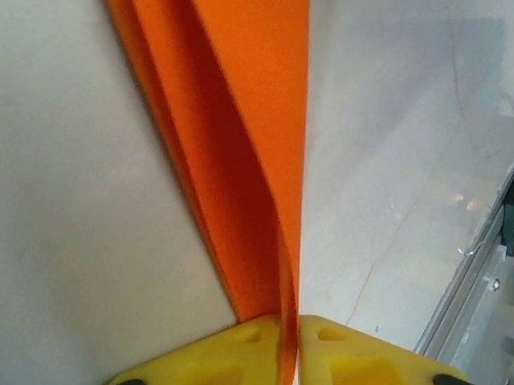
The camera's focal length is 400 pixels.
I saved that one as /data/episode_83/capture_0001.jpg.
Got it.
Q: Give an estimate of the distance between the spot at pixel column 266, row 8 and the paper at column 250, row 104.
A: 1.5 cm
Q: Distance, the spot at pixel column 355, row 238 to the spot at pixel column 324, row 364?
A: 5.8 cm
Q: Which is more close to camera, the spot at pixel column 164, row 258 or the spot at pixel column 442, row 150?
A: the spot at pixel column 164, row 258
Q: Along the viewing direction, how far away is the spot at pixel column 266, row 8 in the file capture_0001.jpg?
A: 6.2 cm
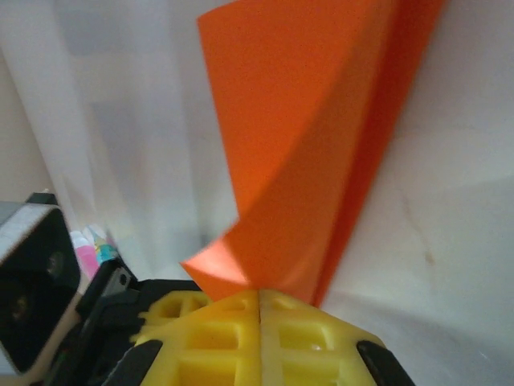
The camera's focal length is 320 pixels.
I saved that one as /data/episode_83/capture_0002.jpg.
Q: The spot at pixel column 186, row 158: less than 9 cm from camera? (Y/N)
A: N
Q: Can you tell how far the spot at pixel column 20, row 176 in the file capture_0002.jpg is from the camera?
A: 60.3 cm
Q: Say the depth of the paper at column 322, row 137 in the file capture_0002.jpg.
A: 9.0 cm
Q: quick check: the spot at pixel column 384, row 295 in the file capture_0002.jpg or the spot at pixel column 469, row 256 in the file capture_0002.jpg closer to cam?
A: the spot at pixel column 469, row 256 in the file capture_0002.jpg
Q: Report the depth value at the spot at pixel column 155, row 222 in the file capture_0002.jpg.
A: 23.5 cm
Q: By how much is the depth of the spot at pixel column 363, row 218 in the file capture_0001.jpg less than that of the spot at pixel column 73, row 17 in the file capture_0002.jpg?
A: 11.7 cm
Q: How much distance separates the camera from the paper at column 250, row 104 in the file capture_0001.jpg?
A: 6.5 cm
